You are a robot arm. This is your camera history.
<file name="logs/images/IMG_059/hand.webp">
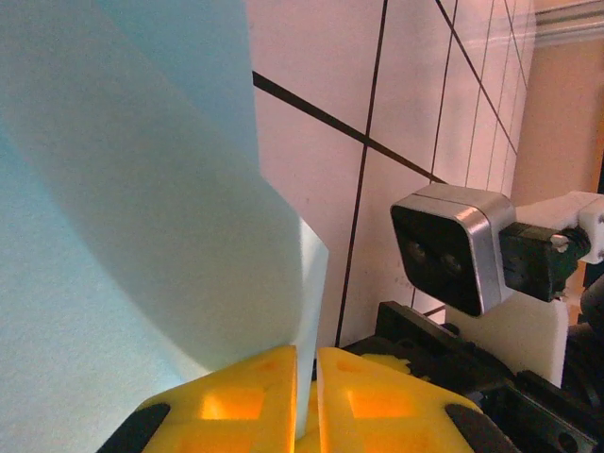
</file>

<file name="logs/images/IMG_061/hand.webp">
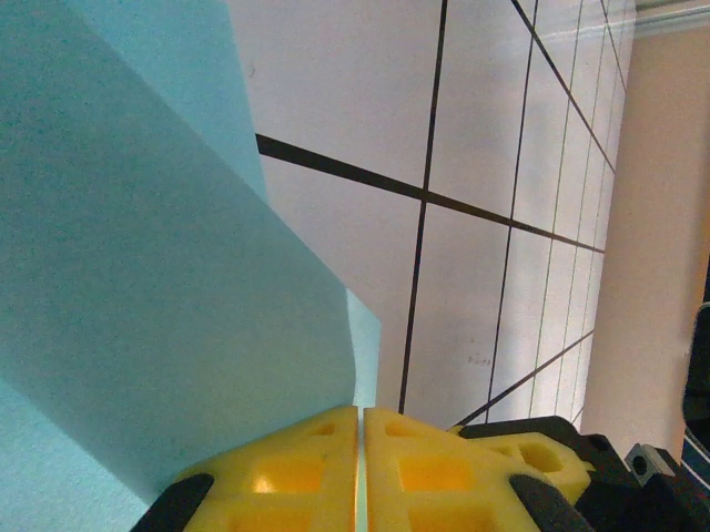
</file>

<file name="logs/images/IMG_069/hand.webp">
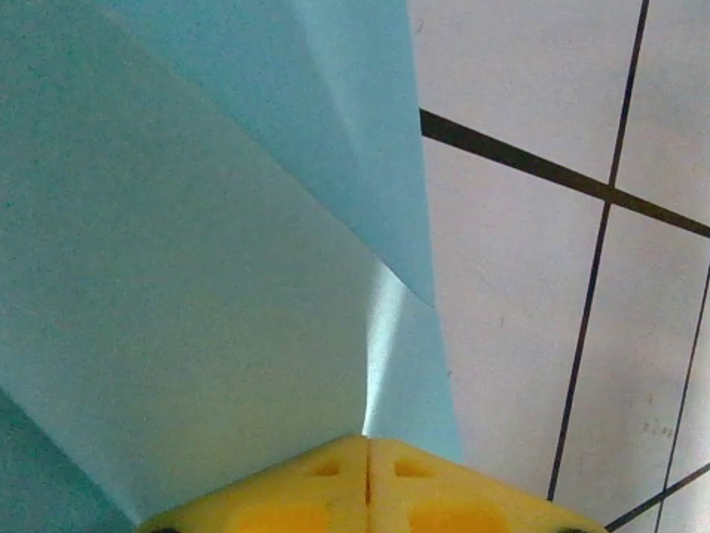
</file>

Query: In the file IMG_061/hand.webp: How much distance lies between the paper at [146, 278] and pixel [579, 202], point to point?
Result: 39.9 centimetres or so.
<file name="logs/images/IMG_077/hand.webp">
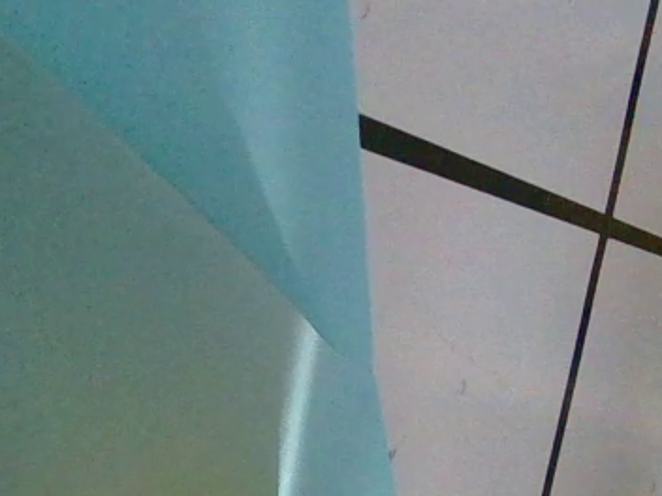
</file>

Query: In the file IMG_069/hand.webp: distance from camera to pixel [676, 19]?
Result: Pixel [676, 19] sits about 15.8 centimetres away.
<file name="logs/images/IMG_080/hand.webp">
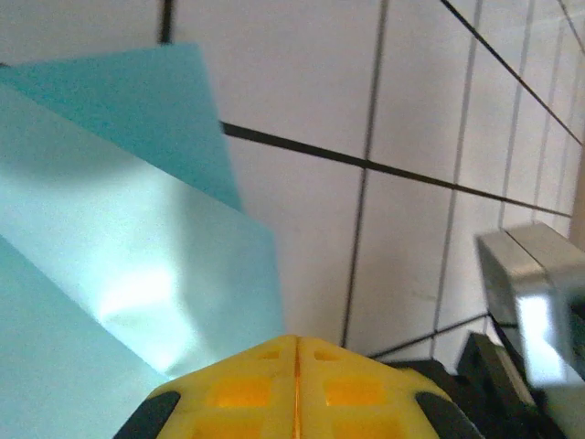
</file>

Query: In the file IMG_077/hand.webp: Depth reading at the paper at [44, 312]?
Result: Looks like 6.4 centimetres.
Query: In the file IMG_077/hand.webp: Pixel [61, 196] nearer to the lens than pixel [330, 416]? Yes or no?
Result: yes
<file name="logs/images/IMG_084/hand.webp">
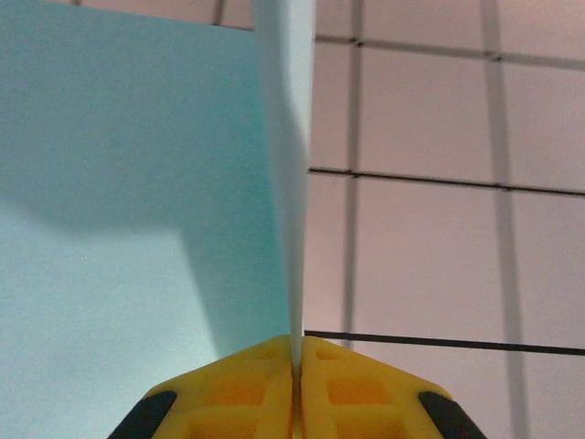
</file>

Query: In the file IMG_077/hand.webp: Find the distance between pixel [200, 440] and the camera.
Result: Roughly 7.9 centimetres.
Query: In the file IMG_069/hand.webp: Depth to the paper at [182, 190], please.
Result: The camera is 6.8 centimetres from the paper at [182, 190].
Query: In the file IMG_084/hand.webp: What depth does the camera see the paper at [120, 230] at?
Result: 21.8 centimetres from the camera.
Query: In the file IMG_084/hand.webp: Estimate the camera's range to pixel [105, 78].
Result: It's about 23.8 centimetres away.
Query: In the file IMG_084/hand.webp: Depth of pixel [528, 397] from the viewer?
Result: 20.7 centimetres, roughly.
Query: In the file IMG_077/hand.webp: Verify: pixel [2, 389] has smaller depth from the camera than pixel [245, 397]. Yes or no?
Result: yes
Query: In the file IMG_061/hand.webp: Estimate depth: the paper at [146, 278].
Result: 6.3 centimetres from the camera.
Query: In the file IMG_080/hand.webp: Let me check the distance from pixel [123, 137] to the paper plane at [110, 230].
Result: My estimate is 2.5 centimetres.
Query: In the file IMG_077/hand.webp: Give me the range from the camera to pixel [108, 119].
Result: Estimated at 6.7 centimetres.
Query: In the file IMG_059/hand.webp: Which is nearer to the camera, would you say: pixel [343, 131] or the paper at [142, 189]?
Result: The closer one is the paper at [142, 189].
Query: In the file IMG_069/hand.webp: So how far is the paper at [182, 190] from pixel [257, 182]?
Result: I'd say 1.0 centimetres.
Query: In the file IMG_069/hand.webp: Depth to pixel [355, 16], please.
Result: Looks like 8.1 centimetres.
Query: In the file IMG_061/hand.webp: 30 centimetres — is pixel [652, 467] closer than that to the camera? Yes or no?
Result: yes
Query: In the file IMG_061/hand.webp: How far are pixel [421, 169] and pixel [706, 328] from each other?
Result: Straight line: 9.1 centimetres.
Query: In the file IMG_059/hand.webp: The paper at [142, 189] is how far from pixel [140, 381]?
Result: Just about 4.8 centimetres.
